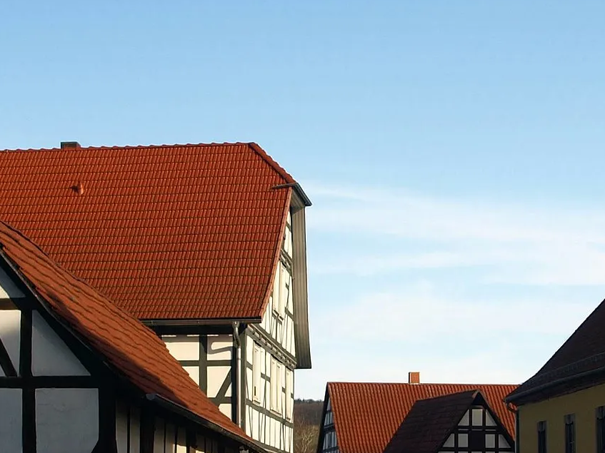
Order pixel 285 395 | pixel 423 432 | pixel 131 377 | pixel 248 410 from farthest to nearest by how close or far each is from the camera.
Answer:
pixel 423 432 > pixel 285 395 > pixel 248 410 > pixel 131 377

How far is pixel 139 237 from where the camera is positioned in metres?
35.4

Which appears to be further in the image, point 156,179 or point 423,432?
point 423,432

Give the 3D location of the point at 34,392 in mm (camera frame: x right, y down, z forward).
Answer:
(-3409, 2118, 19668)

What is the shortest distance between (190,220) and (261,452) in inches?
364

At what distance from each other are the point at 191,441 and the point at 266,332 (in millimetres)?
9892

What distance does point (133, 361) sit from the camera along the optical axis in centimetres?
2225

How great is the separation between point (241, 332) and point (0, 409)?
13.1 metres

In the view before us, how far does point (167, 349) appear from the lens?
30.5m

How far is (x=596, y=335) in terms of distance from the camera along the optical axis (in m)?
49.0

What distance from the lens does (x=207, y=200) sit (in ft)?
120

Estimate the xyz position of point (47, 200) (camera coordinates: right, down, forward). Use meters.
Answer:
(-6.12, -0.63, 37.17)

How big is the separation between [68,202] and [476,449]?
29359 mm

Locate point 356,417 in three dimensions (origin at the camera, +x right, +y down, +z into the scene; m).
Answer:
(2.66, 9.38, 75.91)

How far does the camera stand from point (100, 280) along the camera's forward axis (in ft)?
112

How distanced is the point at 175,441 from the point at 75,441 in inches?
176

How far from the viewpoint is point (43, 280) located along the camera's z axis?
67.1 feet

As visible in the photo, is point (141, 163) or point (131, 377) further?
point (141, 163)

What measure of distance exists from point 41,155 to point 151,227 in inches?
204

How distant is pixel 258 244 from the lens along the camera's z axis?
34521 mm

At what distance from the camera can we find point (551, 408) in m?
52.0

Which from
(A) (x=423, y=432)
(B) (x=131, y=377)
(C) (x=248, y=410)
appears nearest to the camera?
(B) (x=131, y=377)
